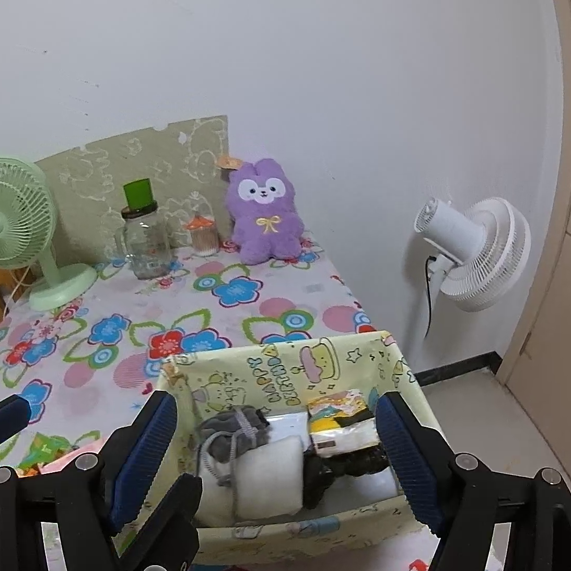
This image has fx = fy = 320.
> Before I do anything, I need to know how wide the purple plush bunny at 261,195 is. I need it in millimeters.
About 121 mm
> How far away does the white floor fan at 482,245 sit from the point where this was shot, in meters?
About 0.595 m
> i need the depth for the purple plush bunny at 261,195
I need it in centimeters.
About 57.9 cm
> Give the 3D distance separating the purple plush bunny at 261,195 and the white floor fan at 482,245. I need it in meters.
About 0.489 m
